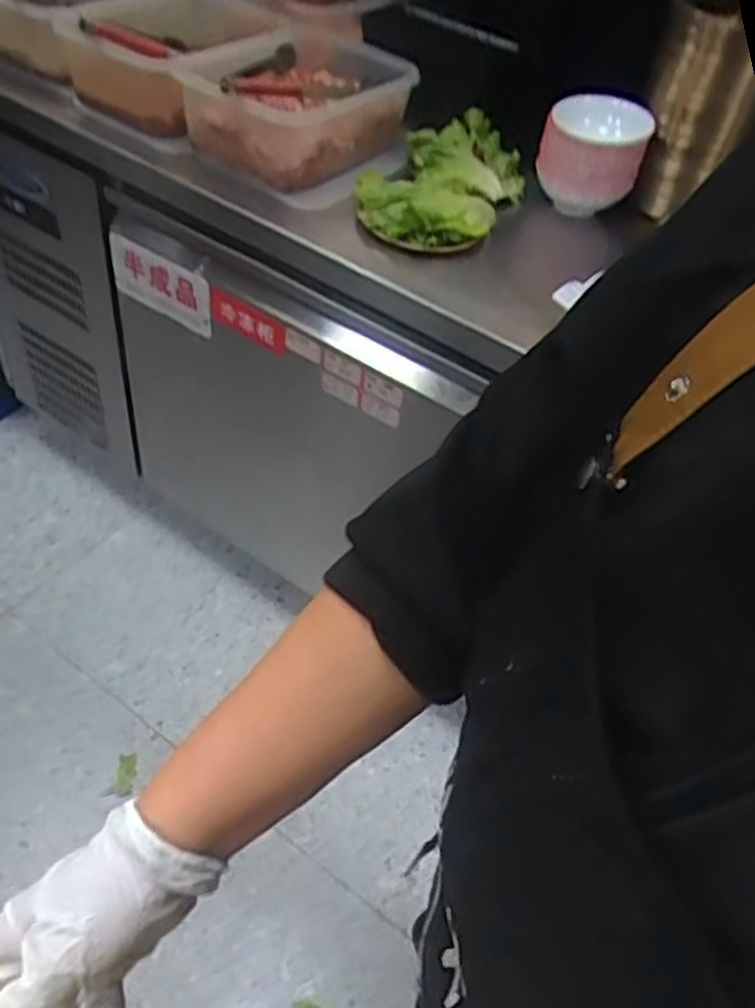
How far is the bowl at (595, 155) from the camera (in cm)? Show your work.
Endpoints: (587, 93), (587, 217)
True span ≈ 16.7 cm
Span in pixels = 217 - 93 = 124 px
Focal length ≈ 800 px
Depth = focal length * true span / span in pixels = 800 * 16.7 / 124 = 107.7 cm
